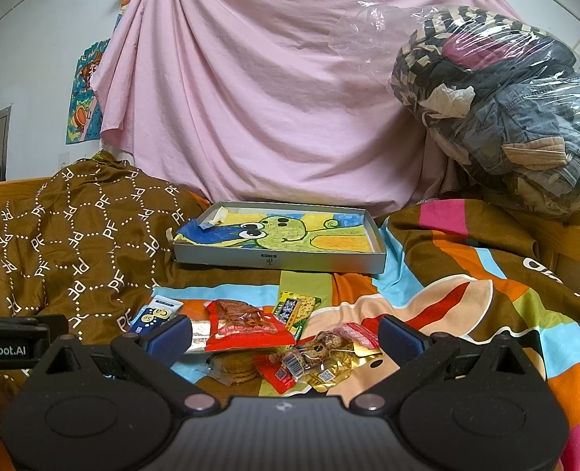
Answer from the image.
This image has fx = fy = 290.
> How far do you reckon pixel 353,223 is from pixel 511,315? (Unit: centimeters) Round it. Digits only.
43
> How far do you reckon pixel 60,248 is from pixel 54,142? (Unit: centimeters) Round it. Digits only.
71
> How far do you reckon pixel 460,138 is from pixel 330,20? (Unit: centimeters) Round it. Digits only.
46
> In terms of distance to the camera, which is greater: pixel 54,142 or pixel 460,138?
pixel 54,142
